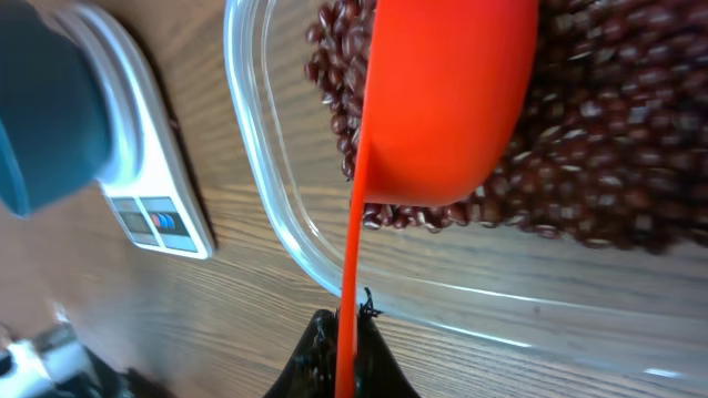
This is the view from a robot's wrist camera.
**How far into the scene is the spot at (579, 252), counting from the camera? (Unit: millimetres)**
143 mm or so.

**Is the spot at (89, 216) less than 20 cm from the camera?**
no

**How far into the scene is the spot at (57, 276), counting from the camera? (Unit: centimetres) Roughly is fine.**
Close to 80 cm.

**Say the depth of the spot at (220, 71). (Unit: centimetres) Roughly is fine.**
Around 24 cm.

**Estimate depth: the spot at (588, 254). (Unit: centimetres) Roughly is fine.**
Approximately 14 cm.

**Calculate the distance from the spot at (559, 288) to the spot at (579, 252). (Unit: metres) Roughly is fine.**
~0.02 m

